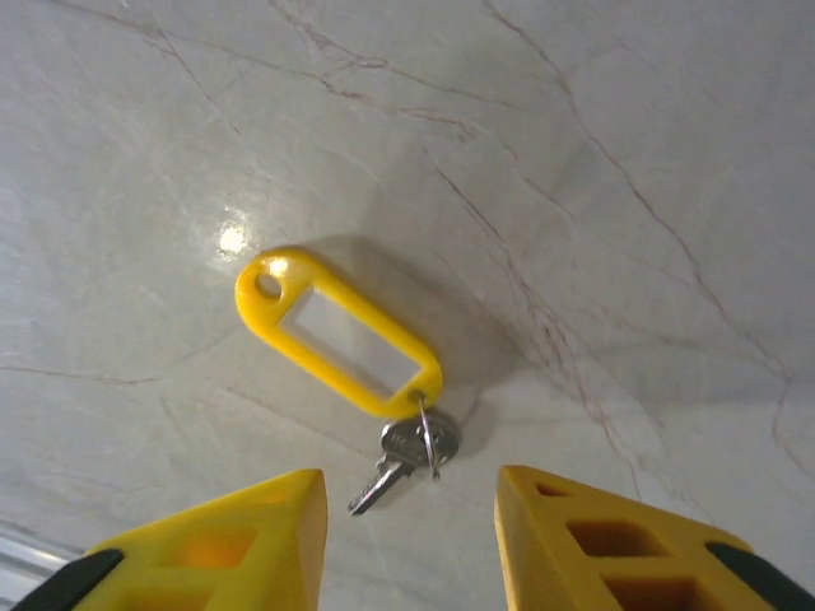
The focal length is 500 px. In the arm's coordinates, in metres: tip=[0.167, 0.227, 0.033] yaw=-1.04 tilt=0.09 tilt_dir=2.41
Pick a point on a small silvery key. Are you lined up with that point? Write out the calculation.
Small silvery key: at (405, 446)
Going straight down, the gripper lands at: (416, 415)
Offset right in the picture ≈ -0.002 m
Offset up in the picture ≈ -0.010 m
Picture right, in the arm's axes = (cos(yaw), sin(yaw)) = (cos(-1.04), sin(-1.04)) = (0.506, -0.862)
Picture up, in the arm's axes = (-sin(yaw), cos(yaw)) = (0.862, 0.506)
Move = offset right × picture right + offset up × picture up = -0.002 × (0.506, -0.862) + (-0.010) × (0.862, 0.506) = (-0.010, -0.003) m
Target = tip + move = (0.167, 0.227) + (-0.010, -0.003) = (0.157, 0.224) m
Distance to move = √((-0.010)² + (-0.003)²) = 0.010 m
Lined up (within 0.02 m)? 0.010 < 0.02, so yes
